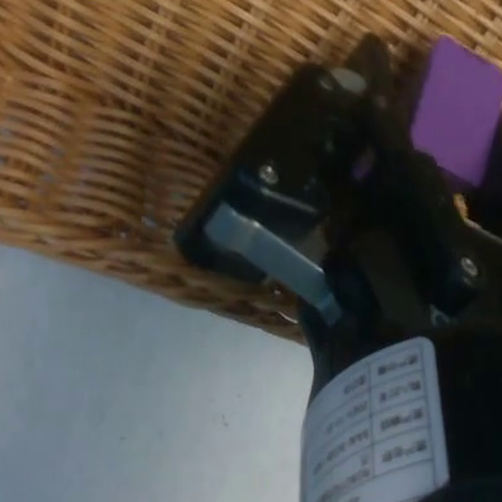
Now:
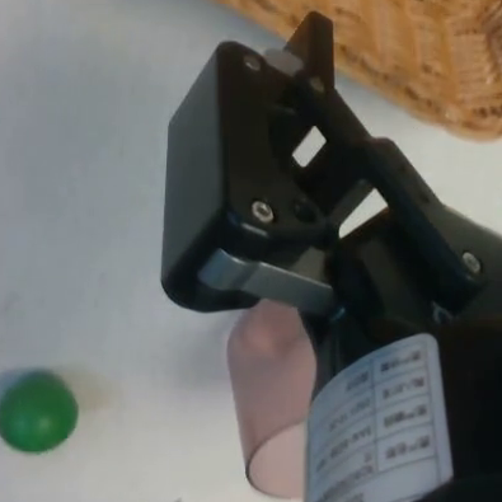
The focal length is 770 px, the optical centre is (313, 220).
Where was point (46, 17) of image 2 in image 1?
[40, 315]
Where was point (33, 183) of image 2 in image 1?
[24, 482]
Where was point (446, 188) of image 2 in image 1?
hidden
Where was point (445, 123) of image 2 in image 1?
hidden
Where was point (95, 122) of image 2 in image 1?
[94, 413]
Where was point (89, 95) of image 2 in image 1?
[88, 387]
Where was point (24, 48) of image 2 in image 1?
[16, 348]
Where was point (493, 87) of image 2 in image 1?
out of view
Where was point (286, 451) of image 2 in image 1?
out of view
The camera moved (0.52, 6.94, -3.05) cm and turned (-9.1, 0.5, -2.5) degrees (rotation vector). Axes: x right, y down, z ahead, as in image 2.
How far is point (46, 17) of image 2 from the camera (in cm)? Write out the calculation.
Same point in image 1: (40, 315)
Lens distortion: small
Corrected for the turn = (40, 315) rotated by (9.1, -0.5, 2.5) degrees = (33, 180)
Shift in y = 180 - 17 = 163 px
Pixels from centre = 180 - 220 = -40 px
Depth = (focal length * move down - pixels from centre * move ahead) / shift = (770 * 6.94 - (-40) * (-3.05)) / 163 = (5343.8 - 122) / 163 = 5221.8 / 163 = 32.0 cm
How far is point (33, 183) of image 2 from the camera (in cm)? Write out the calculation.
Same point in image 1: (24, 482)
Lens distortion: small
Corrected for the turn = (24, 482) rotated by (9.1, -0.5, 2.5) degrees = (19, 340)
Shift in y = 340 - 183 = 157 px
Pixels from centre = 340 - 220 = 120 px
Depth = (focal length * move down - pixels from centre * move ahead) / shift = (770 * 6.94 - 120 * (-3.05)) / 157 = (5343.8 - (-366)) / 157 = 5709.8 / 157 = 36.4 cm
